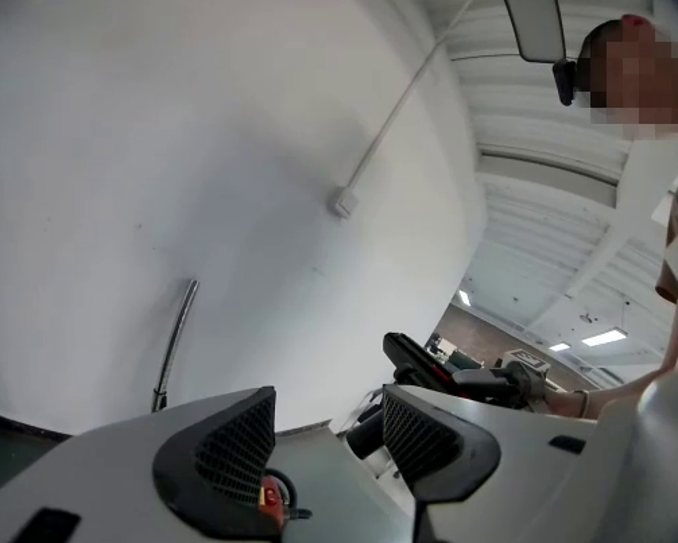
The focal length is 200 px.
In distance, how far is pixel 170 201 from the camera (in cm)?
41.5

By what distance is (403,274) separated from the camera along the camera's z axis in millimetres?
1254

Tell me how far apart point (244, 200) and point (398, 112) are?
2.546 feet

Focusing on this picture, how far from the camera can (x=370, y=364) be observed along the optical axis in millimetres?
1437

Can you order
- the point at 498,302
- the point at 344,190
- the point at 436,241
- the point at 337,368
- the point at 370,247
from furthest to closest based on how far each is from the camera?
the point at 498,302, the point at 436,241, the point at 337,368, the point at 370,247, the point at 344,190

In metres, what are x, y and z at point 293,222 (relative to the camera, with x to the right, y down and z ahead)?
(-0.153, -0.165, 0.669)

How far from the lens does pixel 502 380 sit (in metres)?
0.208

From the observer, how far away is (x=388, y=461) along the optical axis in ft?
5.206

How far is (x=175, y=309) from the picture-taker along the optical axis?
0.499 m

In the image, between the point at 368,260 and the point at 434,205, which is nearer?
the point at 368,260

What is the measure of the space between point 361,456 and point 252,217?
618mm

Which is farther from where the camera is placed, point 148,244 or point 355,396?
point 355,396

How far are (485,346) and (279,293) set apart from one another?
6.410 metres

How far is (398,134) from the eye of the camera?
0.826 metres

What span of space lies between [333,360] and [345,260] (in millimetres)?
608

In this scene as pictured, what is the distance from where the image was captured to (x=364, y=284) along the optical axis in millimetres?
1035

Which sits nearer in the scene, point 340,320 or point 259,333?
point 259,333

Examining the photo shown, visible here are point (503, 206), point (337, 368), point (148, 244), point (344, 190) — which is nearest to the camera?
point (148, 244)

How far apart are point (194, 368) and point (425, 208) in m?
1.393

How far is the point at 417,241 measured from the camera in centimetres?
122.9

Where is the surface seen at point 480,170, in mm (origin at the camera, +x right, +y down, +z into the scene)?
(1192, -867, 1461)

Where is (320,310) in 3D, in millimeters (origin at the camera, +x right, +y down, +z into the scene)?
(-84, 176, 894)

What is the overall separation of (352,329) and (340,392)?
1.933ft
